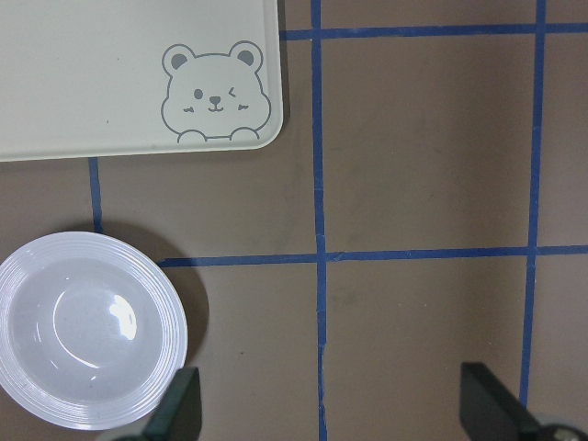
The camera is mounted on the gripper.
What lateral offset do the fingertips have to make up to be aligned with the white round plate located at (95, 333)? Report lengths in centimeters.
Left by 24.0 centimeters.
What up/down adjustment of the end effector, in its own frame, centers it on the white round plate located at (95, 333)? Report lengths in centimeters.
Down by 9.8 centimeters.
